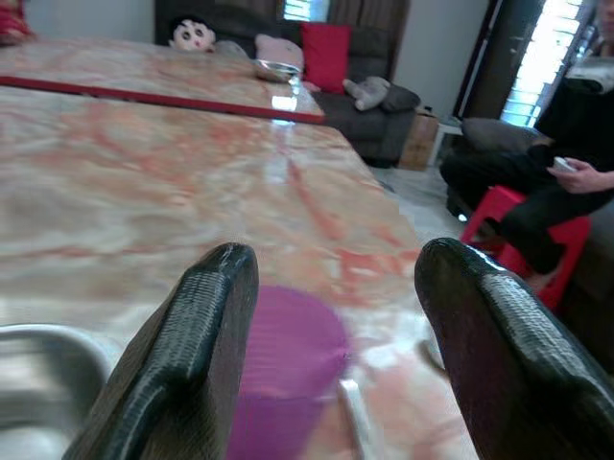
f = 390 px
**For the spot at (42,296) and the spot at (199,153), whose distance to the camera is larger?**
the spot at (199,153)

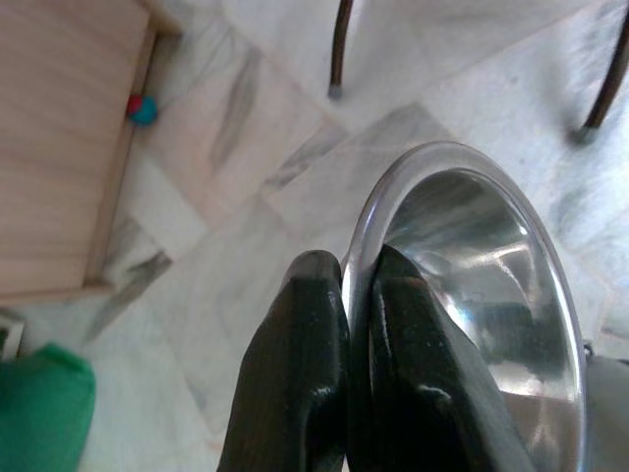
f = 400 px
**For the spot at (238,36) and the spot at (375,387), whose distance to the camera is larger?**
the spot at (238,36)

